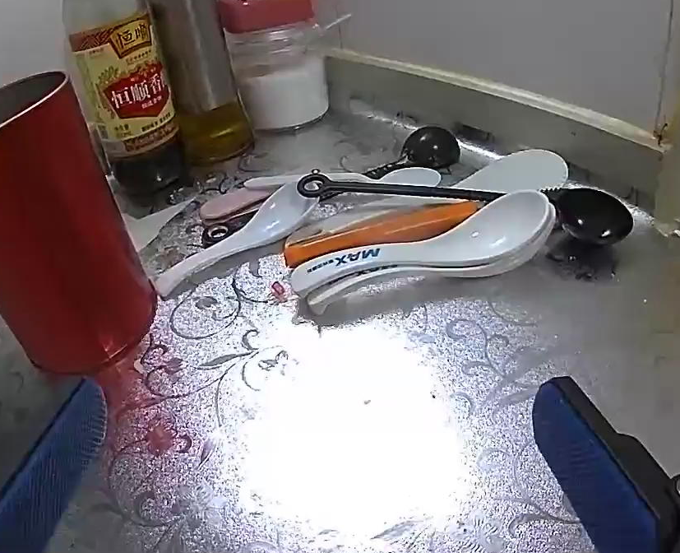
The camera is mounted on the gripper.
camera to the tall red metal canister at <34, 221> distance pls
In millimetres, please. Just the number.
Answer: 188
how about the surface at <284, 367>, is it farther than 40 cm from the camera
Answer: no
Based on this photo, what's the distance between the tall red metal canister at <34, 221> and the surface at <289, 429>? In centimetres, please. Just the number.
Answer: 14.1
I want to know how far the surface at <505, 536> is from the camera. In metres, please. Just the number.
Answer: 0.162
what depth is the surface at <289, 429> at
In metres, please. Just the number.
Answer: 0.210
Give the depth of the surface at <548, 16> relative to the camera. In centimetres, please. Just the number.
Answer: 28.2
